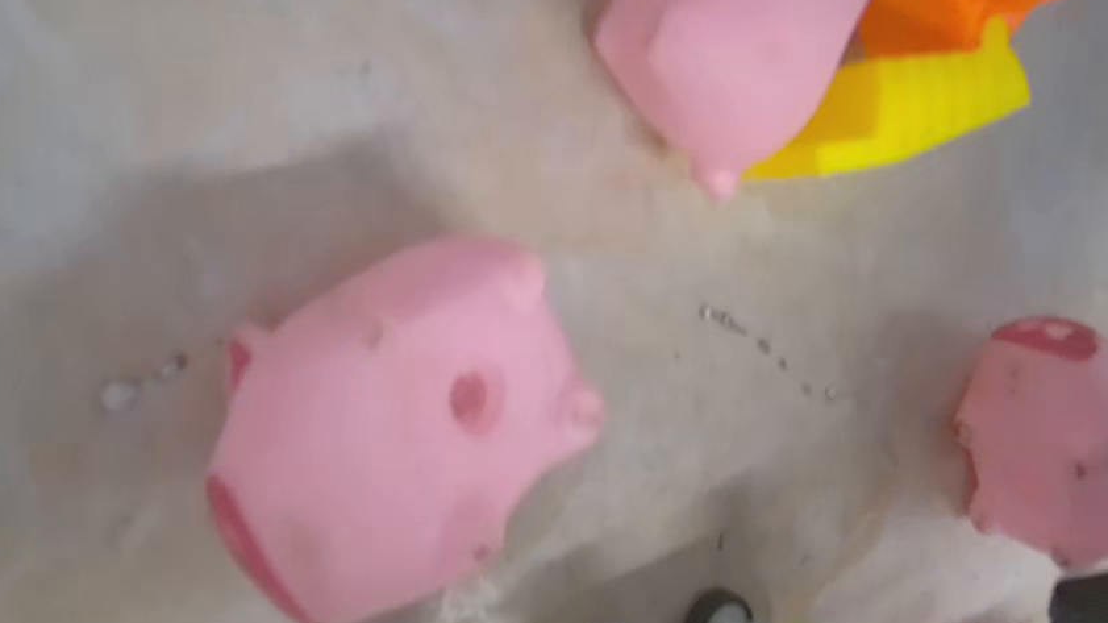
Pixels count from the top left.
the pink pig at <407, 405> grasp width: 4 centimeters
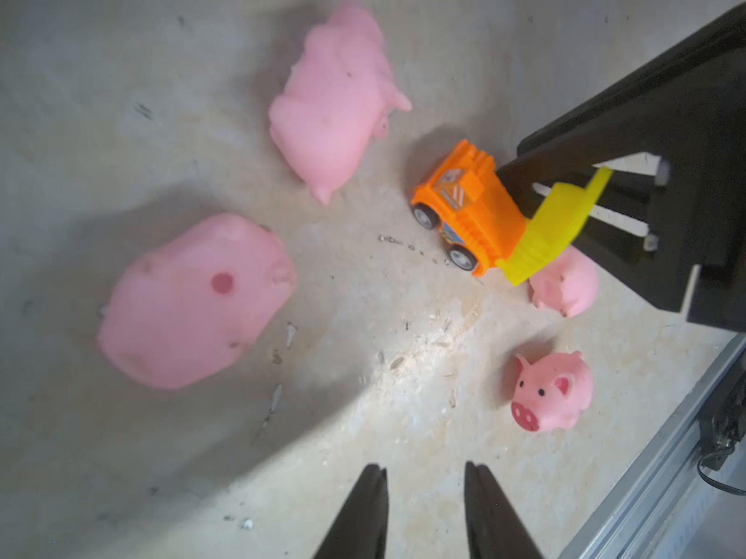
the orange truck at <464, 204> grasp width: 3 centimeters
